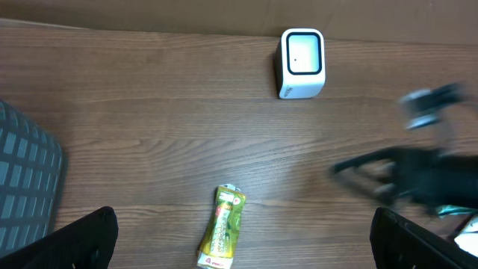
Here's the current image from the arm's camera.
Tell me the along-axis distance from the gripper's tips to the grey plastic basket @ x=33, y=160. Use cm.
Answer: 21.1 cm
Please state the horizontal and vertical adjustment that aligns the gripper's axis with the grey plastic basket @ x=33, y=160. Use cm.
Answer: left: 28.6 cm; down: 10.5 cm
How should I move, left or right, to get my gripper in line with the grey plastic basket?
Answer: left
